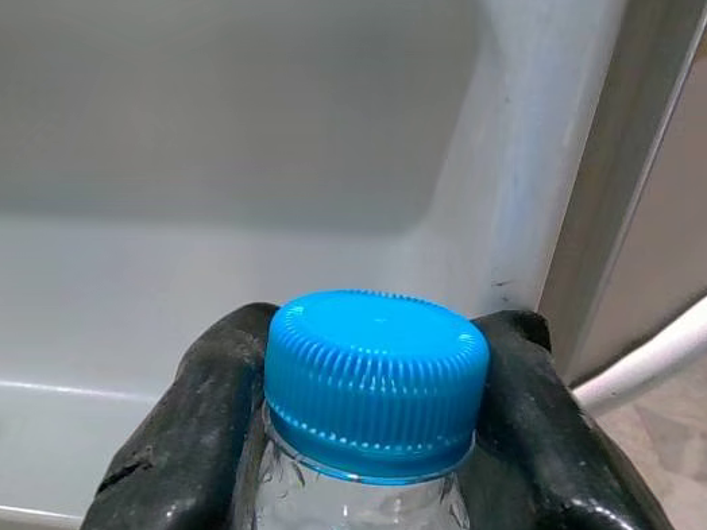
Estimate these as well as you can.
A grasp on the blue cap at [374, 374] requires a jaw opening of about 2.8 cm.
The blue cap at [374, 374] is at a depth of 6.5 cm.
